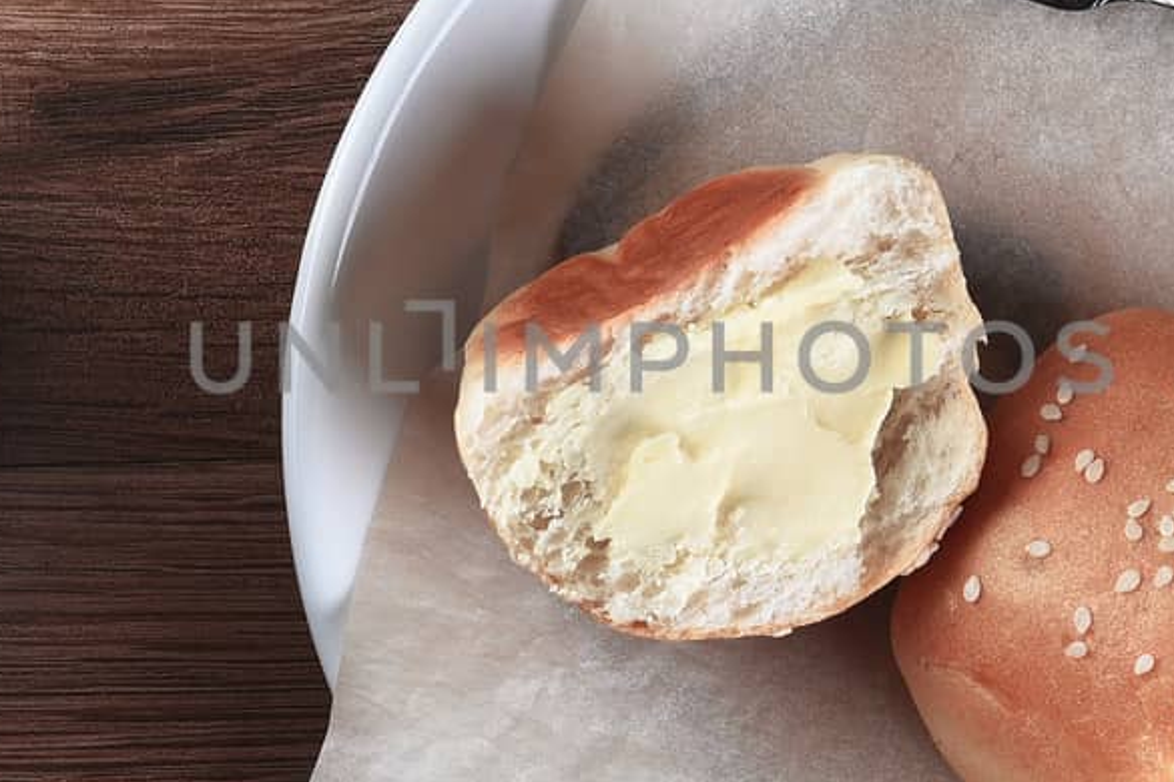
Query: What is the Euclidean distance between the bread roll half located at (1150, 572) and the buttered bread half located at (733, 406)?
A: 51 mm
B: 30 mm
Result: A
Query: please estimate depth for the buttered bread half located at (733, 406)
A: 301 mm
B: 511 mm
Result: A
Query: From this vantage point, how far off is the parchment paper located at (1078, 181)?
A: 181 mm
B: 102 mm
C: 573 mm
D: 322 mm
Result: D
